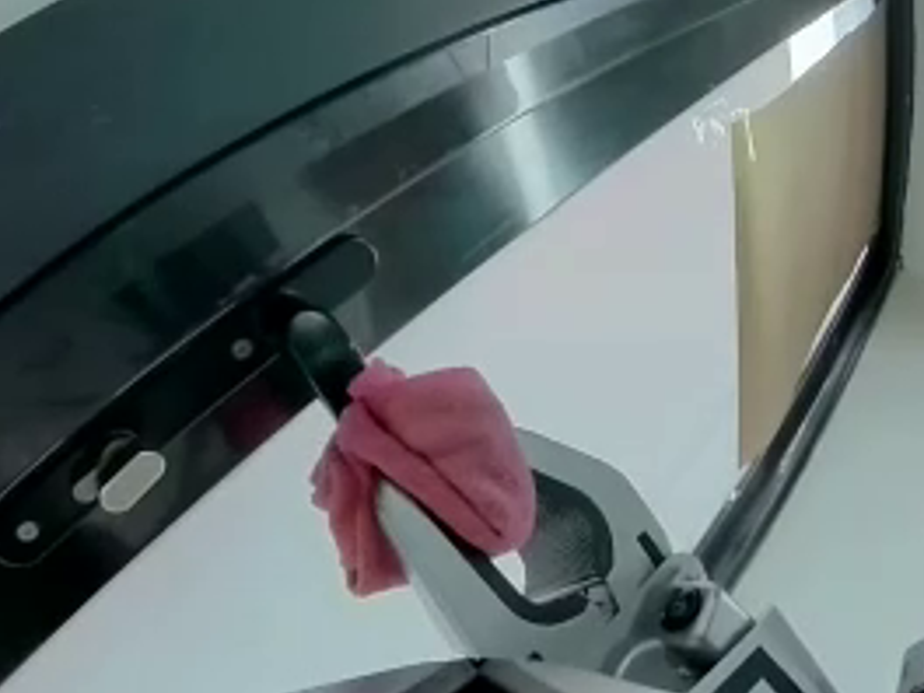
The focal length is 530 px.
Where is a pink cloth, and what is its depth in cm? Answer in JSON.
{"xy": [439, 435], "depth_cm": 18.3}
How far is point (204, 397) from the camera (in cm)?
19.6
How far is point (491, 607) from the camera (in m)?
0.174
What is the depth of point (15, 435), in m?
0.142
